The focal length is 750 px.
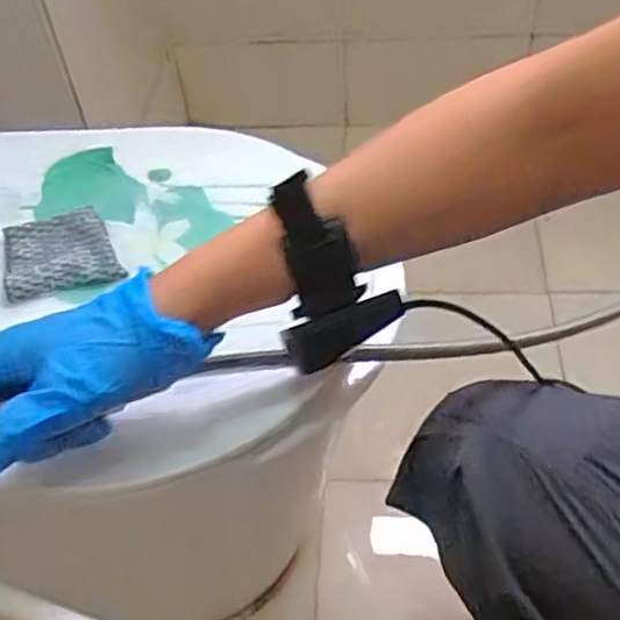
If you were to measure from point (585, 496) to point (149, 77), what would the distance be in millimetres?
1105

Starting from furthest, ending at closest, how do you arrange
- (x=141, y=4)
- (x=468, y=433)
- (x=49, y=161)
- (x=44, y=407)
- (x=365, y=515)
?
(x=141, y=4) > (x=365, y=515) > (x=49, y=161) > (x=468, y=433) > (x=44, y=407)

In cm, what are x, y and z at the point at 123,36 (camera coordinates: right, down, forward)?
(-30.6, -45.0, 124.2)

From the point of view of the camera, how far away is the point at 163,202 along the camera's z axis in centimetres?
62.1

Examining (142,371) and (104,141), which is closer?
(142,371)

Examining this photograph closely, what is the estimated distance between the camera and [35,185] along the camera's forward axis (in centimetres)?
65.9

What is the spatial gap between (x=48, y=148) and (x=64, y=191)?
0.262 ft

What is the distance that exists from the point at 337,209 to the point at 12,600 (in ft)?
0.92

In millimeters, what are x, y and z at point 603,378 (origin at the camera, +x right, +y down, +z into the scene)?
(439, 103, 1112)

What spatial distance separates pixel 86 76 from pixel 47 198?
2.424 ft

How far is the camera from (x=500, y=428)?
546 mm

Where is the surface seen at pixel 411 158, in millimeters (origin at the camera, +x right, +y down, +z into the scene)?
(53, -79, 390)

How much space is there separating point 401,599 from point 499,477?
1.107 feet

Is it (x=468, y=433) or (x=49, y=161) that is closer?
(x=468, y=433)

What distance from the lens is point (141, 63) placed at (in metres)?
1.31

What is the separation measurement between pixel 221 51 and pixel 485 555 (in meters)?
1.09

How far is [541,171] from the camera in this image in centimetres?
38.8

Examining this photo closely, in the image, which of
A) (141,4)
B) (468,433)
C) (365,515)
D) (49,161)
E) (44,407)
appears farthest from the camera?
(141,4)

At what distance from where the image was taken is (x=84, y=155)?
0.67 m

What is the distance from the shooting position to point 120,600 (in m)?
0.77

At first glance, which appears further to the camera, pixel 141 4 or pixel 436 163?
pixel 141 4

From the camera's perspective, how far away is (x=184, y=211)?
612 mm

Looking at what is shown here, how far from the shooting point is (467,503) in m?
0.54
